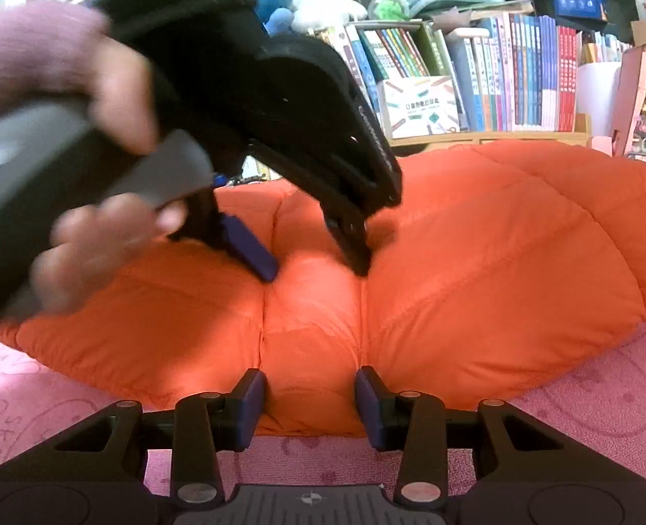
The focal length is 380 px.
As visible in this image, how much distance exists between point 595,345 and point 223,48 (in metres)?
0.17

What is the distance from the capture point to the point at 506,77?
0.54m

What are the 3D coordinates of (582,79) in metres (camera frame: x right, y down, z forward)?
(0.469, -0.343, 0.514)

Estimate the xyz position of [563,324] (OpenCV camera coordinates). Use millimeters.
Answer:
(92, 22, 124)

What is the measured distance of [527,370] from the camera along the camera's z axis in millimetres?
125

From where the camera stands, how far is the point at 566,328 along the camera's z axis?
123 millimetres

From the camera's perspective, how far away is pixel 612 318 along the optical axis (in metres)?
0.12

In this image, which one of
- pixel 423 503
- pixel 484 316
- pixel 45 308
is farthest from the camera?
pixel 484 316

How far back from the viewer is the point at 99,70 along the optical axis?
73 millimetres

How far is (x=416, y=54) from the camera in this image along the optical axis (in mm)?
574

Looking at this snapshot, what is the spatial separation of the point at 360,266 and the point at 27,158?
156 millimetres

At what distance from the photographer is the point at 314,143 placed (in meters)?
0.14

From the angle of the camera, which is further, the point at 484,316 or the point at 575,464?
the point at 484,316

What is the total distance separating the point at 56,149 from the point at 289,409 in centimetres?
11.6

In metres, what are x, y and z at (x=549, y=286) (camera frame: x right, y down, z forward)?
(0.089, 0.008, 0.131)

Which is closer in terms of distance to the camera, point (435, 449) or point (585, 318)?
point (435, 449)

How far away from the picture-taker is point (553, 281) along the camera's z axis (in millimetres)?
131

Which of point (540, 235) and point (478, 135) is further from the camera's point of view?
point (478, 135)

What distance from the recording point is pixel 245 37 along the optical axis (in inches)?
4.19

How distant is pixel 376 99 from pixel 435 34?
167 mm

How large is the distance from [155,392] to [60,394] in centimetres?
10.3

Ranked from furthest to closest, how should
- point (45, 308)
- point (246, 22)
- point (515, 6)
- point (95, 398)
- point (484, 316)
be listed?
point (515, 6) → point (95, 398) → point (484, 316) → point (246, 22) → point (45, 308)

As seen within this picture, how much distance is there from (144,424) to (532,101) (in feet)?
2.36
